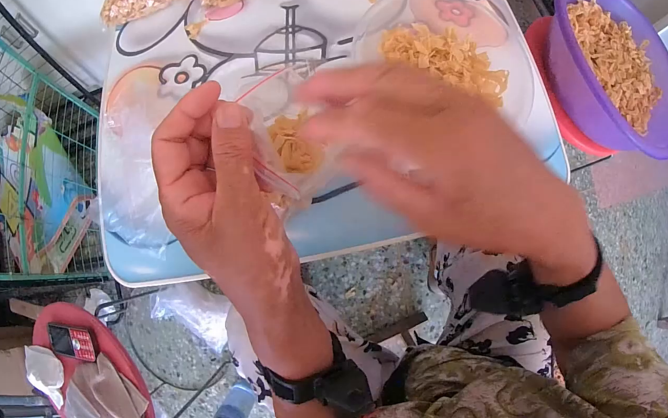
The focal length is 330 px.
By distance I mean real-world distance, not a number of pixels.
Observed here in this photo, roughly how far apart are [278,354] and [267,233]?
0.305 ft

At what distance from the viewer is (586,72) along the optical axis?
1.021 feet

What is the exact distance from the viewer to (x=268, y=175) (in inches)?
7.65

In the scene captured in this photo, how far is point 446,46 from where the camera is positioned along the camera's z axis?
0.905 ft

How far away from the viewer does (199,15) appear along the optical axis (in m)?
0.338

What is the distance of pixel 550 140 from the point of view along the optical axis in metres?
0.344

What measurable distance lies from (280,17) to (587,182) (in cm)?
112.6

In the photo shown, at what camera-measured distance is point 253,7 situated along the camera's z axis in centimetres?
34.3

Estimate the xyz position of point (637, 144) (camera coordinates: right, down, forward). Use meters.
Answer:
(0.439, -0.084, 0.307)

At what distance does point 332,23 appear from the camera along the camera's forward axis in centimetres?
34.4

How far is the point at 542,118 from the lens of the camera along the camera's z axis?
0.346m

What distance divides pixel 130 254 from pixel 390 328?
2.265ft

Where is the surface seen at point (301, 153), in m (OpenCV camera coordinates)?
(-0.025, -0.042, 0.244)

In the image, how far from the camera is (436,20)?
1.147 feet

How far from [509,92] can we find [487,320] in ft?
0.983

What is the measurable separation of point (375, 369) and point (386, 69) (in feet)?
1.242

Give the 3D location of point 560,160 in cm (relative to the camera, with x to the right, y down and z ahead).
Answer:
(29.2, -5.9, 34.1)
